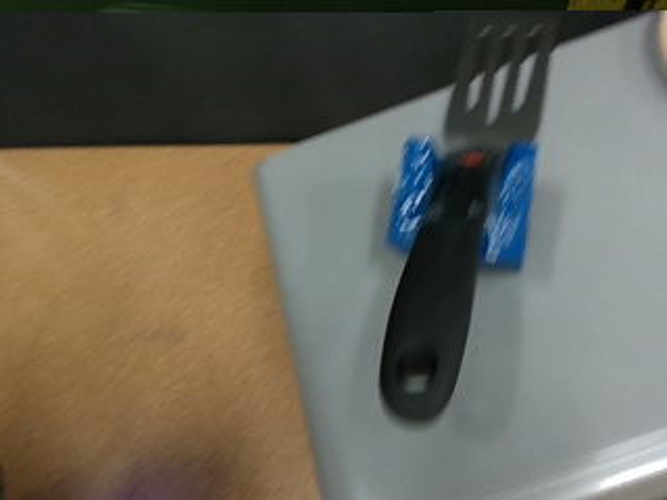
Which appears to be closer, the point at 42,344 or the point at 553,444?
the point at 553,444

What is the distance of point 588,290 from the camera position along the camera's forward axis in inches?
9.82

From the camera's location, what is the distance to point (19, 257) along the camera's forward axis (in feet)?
2.086

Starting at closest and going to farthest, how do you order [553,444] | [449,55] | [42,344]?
1. [553,444]
2. [449,55]
3. [42,344]

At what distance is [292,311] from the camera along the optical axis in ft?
0.907

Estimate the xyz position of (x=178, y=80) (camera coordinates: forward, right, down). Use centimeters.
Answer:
(57.4, -14.9, -15.1)

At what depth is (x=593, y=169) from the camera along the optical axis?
0.271 metres

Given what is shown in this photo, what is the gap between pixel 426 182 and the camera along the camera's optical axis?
235 millimetres

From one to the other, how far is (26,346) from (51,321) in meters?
0.030

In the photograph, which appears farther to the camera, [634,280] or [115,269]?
[115,269]

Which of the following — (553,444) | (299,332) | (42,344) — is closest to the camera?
(553,444)

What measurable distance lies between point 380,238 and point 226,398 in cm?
29.8

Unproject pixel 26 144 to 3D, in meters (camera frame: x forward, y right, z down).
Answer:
(0.693, -0.344, -0.112)

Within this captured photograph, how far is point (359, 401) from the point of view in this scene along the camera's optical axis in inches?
9.86

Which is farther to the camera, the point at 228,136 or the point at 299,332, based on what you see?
the point at 228,136

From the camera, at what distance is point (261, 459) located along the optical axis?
49.6cm

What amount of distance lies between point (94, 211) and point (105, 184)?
3.2cm

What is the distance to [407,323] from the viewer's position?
0.193 meters

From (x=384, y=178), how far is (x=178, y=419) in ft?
1.078

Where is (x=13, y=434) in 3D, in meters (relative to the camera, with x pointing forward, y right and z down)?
(0.550, -0.284, 0.159)

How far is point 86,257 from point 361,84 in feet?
1.020

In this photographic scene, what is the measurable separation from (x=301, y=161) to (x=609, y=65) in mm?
148

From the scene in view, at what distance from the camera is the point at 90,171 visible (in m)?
0.666
